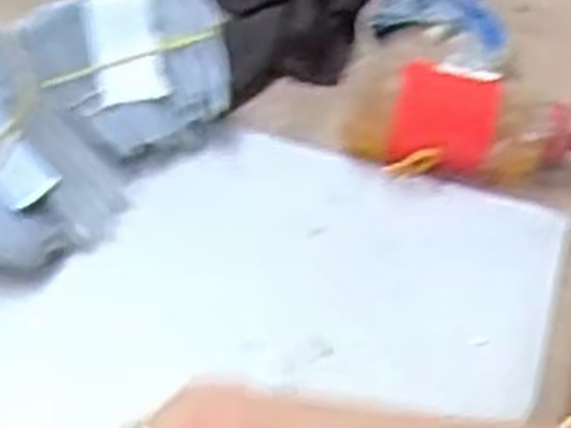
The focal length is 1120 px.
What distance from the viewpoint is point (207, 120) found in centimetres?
56.4

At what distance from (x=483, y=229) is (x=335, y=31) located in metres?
0.151

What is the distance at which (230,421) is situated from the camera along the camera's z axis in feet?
0.893

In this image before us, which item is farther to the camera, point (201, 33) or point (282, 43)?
point (282, 43)

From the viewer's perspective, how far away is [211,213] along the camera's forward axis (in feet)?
1.784

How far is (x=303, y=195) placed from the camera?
55.1cm

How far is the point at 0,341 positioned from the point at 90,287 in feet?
0.154

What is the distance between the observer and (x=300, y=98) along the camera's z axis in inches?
23.93

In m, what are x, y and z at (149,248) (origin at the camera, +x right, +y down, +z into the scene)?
(-0.064, 0.016, 0.528)

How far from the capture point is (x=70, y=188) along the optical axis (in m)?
0.513

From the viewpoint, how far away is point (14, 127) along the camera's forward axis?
0.497m

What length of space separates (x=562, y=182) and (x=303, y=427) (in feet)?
1.116

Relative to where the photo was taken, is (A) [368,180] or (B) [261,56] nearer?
(A) [368,180]

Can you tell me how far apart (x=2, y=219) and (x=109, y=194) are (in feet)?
0.218

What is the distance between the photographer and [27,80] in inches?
21.03

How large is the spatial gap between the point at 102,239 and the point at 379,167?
0.146m

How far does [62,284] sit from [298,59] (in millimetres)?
206

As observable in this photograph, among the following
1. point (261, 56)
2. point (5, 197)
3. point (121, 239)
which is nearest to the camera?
point (5, 197)

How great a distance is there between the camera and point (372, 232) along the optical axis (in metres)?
0.545

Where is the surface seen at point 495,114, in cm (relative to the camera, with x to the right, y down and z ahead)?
(10.3, -4.9, 55.7)

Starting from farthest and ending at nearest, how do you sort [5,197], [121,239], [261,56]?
[261,56] > [121,239] > [5,197]

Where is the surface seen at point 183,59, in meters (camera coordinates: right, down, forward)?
(-0.052, -0.078, 0.565)

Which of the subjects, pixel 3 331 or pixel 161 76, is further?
pixel 161 76
